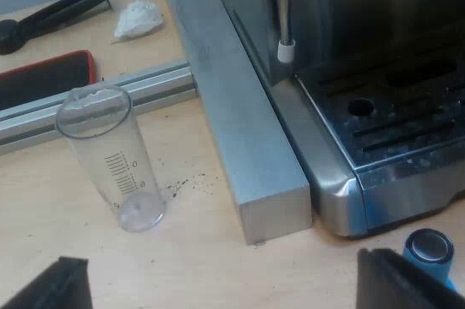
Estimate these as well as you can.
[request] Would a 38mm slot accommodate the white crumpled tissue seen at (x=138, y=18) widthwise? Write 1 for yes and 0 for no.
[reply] 0
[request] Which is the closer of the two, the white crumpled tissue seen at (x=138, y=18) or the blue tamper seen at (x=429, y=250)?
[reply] The blue tamper
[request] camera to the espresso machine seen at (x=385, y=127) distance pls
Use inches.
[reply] Around 14.3in
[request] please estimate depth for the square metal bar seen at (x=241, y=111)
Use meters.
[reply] Around 0.415m
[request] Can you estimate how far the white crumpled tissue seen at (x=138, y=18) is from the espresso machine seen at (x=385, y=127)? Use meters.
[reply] Around 0.340m
